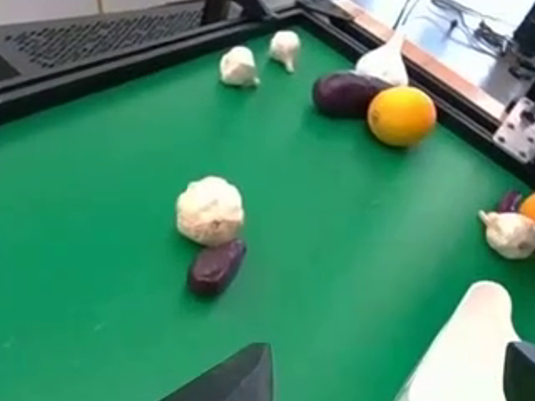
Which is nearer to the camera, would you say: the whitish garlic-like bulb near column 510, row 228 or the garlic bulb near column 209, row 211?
The garlic bulb.
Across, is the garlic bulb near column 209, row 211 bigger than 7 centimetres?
No.
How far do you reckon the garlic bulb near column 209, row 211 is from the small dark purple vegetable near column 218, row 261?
3.5 centimetres.
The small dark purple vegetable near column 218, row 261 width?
2.6 centimetres.
